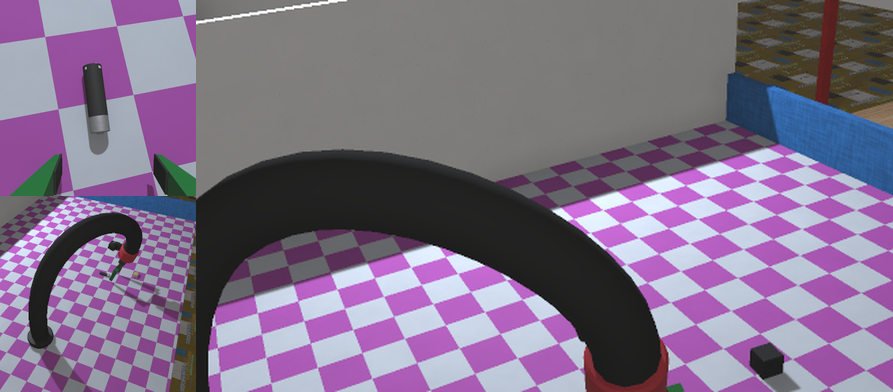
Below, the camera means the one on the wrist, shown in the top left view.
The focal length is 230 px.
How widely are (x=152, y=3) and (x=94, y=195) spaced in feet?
0.530

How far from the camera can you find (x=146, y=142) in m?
0.177

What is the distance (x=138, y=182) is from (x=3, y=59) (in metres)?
0.137

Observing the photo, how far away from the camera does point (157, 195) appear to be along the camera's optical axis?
17.1 cm

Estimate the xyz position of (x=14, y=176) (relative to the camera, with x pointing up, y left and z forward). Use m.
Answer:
(-0.055, 0.058, 0.163)

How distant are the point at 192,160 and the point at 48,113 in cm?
11.4

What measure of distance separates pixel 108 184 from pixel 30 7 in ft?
0.492

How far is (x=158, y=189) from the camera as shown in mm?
172

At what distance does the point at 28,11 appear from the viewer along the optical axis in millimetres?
188

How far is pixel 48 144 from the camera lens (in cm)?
17.0

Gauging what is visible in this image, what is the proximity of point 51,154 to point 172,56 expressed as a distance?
12.3cm

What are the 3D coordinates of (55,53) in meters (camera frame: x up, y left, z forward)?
(0.035, 0.033, 0.184)

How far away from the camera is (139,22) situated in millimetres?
197

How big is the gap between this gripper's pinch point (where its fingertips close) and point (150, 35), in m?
0.109

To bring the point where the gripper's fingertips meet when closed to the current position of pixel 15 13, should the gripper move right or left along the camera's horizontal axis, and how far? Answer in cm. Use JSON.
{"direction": "left", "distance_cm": 7.3}

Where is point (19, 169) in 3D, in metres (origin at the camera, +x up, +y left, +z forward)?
(-0.050, 0.055, 0.164)

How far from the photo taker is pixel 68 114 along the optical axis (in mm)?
176

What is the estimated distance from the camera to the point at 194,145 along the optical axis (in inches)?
7.11

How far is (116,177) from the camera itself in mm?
170

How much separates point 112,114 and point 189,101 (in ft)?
0.208
